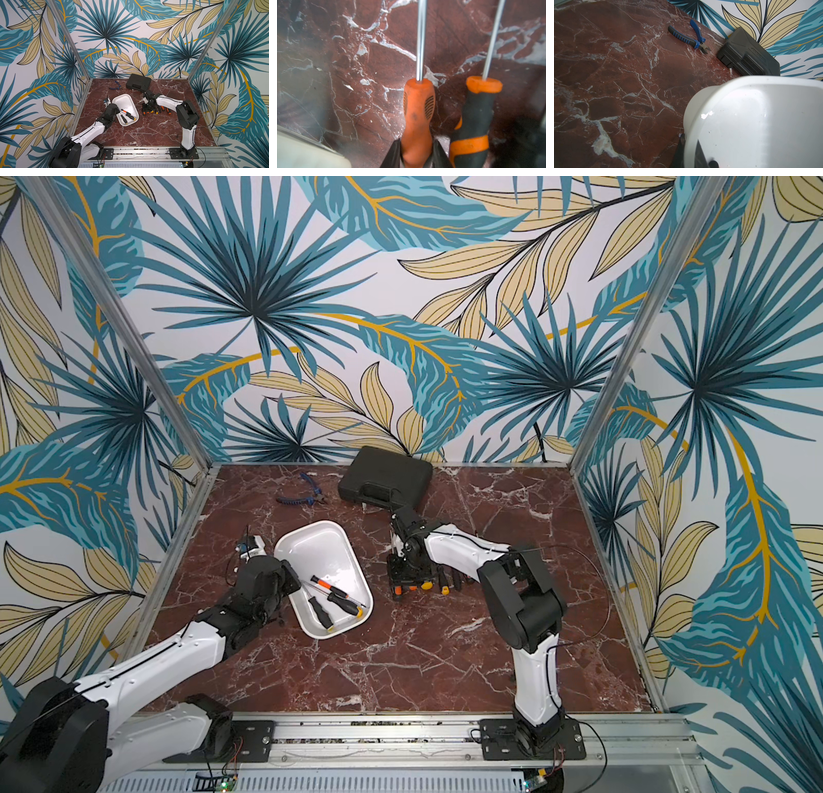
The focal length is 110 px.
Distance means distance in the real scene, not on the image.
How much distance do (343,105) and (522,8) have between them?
19.1 centimetres

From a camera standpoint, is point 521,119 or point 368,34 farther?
point 368,34

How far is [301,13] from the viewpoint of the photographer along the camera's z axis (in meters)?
0.128

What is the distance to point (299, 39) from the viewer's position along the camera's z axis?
143 millimetres

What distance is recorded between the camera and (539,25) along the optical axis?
0.191 ft

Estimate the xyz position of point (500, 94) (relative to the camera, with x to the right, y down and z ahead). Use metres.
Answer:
(0.065, 0.007, 0.075)

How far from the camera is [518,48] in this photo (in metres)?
0.065

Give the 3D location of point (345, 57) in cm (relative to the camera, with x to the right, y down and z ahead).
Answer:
(-7.3, -2.8, 12.1)

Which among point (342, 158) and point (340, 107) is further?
point (340, 107)

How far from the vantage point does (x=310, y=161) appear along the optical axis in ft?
0.324

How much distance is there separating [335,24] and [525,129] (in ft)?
0.583

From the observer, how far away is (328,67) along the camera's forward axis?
137 mm

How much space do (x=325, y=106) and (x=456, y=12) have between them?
201 mm

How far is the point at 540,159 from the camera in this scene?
55 millimetres

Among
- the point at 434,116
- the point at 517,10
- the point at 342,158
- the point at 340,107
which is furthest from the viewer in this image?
the point at 340,107

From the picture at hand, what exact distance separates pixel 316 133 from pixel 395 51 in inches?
8.75

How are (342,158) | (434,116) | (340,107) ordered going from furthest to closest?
(340,107)
(342,158)
(434,116)

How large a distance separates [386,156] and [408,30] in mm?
89

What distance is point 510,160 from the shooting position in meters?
0.069

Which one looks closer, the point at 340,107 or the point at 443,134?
the point at 443,134

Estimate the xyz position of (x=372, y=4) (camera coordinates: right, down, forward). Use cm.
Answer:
(-3.3, -6.3, 9.3)

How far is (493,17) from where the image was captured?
0.065 metres

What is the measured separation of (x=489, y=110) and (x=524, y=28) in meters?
0.050
